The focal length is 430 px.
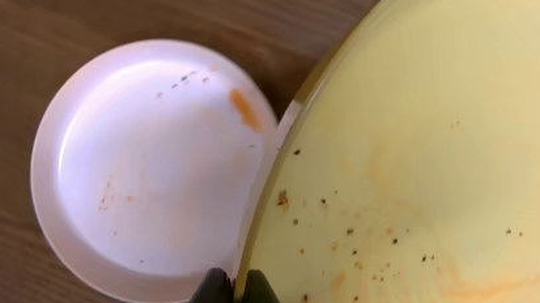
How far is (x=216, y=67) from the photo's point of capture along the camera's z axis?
0.983 feet

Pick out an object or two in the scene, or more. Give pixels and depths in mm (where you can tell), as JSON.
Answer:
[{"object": "white plate", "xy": [141, 165], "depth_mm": 310}, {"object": "pale plate", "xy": [442, 165]}]

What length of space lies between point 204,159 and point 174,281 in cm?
9.0

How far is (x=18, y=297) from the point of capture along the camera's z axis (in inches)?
12.69

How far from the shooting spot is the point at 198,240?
30.4cm

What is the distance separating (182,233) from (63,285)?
4.27 inches

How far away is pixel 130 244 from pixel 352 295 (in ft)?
0.73

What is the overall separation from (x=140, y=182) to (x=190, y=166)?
0.130ft

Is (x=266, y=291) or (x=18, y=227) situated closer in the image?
(x=266, y=291)

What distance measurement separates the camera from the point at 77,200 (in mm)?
311

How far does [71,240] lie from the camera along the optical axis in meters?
0.31

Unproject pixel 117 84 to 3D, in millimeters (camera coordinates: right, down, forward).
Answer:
(-115, -50, 309)

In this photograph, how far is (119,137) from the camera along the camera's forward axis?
311 mm

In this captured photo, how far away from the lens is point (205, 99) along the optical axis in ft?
1.01

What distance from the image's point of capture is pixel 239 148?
1.003 ft

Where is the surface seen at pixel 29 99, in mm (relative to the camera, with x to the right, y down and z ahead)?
(-194, -42, 325)

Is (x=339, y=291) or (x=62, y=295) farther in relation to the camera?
(x=62, y=295)

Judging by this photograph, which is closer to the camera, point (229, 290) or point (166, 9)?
point (229, 290)
